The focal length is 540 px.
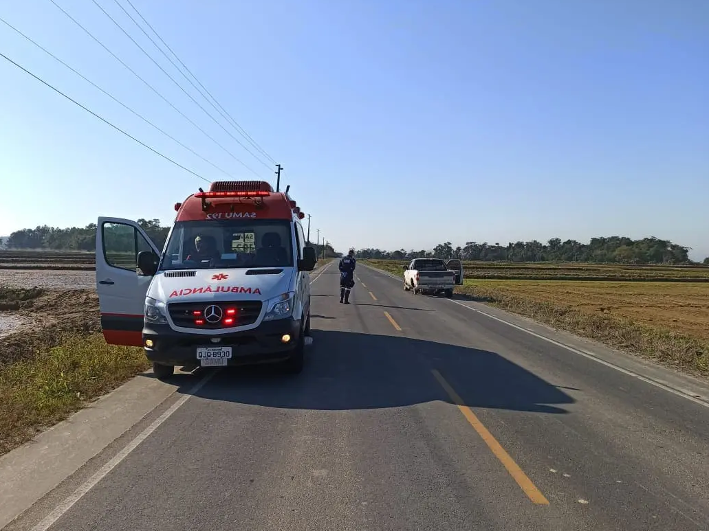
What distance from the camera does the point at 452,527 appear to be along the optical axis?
3.61 metres

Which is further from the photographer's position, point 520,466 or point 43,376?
point 43,376

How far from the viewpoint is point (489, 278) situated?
2167 inches

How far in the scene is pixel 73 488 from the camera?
415cm

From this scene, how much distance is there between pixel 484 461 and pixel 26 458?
409 centimetres

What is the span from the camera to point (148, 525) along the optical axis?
11.7 ft

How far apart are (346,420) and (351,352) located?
430 centimetres

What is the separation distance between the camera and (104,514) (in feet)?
12.2

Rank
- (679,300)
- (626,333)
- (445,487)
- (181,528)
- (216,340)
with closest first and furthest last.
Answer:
1. (181,528)
2. (445,487)
3. (216,340)
4. (626,333)
5. (679,300)

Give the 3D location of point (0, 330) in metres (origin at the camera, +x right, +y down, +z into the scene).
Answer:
(-10.44, 1.91, 15.77)

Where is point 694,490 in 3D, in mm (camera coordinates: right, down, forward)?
(2699, 1795, 4386)

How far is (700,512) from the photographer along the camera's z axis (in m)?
4.00

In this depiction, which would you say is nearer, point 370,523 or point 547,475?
point 370,523

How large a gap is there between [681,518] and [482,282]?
1682 inches

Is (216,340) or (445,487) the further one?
(216,340)

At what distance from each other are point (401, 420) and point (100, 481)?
3.06 m

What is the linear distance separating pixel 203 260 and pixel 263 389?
88.9 inches

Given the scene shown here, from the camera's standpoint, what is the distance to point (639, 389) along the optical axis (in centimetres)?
809

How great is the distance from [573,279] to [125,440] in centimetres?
5890

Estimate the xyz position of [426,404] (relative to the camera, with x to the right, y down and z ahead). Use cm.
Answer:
(87, 169, 664)

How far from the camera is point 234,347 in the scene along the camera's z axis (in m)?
7.05

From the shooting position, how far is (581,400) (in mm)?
7187

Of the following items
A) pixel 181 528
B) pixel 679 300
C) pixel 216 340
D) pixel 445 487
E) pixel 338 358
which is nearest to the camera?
pixel 181 528
